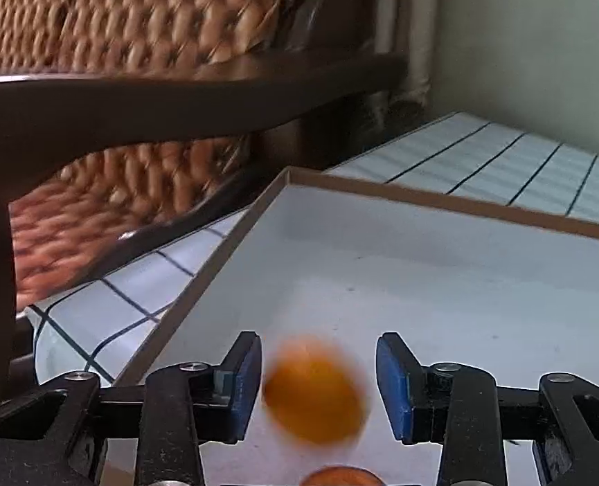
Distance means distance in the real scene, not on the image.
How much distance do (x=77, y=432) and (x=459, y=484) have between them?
0.195ft

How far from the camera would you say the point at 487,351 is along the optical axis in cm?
23.3

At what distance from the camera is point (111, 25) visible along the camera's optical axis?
2.243 feet

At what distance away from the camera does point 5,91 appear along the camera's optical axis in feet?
0.777

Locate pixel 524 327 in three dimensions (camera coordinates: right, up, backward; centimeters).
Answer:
(11.7, -4.5, -25.0)

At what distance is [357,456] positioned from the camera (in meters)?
0.181

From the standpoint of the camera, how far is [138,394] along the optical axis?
0.316 feet

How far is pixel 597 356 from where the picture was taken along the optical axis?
0.228 m

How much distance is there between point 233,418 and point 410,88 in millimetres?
623

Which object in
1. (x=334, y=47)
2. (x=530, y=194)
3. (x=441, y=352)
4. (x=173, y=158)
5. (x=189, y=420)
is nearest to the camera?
(x=189, y=420)

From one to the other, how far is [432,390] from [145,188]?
62.5 centimetres

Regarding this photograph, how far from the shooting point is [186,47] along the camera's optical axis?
594mm

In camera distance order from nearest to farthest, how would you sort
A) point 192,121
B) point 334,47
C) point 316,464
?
1. point 316,464
2. point 192,121
3. point 334,47

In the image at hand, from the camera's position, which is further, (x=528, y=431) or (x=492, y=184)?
(x=492, y=184)

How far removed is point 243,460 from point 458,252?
6.86 inches

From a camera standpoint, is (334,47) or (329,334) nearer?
(329,334)

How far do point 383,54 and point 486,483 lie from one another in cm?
59.4

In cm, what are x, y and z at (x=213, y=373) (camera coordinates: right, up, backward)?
(-1.8, -2.8, -10.8)

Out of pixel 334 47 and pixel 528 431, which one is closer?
pixel 528 431

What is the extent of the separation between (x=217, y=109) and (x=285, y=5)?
226 millimetres

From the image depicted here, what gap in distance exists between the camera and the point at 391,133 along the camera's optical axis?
685 millimetres

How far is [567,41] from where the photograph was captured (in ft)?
1.764

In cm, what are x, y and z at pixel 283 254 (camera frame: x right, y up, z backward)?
(-0.9, -0.6, -28.3)
